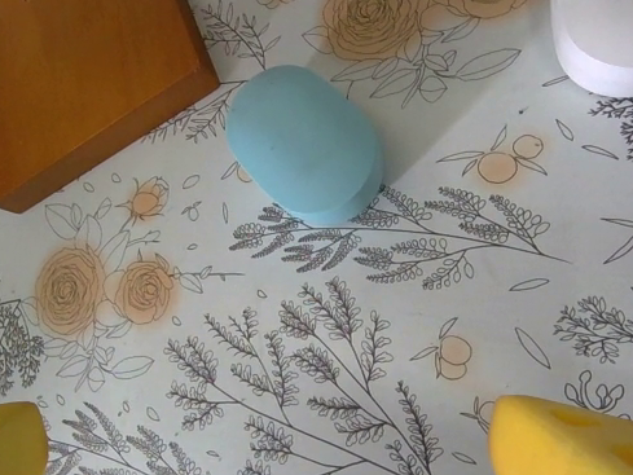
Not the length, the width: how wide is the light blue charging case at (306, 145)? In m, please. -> 0.040 m
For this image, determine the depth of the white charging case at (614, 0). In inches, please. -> 5.3 in
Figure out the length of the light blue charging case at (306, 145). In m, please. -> 0.061 m
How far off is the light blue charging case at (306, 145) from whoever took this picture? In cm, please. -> 16.2 cm
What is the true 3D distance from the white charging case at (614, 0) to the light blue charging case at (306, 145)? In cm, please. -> 9.2 cm
